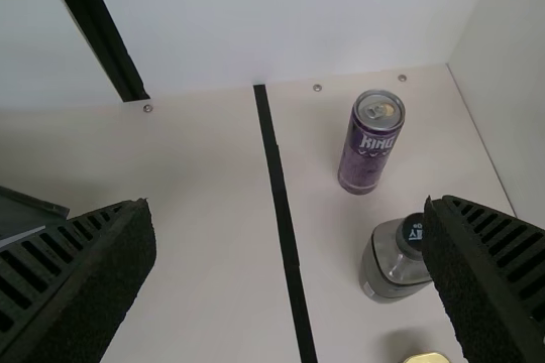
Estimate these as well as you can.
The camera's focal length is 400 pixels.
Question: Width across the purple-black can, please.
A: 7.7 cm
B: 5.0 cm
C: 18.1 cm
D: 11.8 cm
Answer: B

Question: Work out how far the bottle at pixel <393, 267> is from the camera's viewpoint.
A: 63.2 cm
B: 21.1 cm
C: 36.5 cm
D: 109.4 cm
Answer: C

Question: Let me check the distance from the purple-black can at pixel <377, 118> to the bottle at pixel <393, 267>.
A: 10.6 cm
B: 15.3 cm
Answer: B

